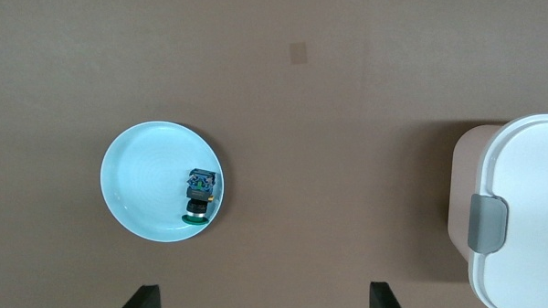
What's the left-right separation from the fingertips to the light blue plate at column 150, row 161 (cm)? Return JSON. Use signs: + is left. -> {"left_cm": 20.2}
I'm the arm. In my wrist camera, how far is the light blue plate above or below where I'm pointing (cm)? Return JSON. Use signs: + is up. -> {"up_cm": 2.1}
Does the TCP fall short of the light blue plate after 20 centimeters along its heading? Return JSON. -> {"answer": true}
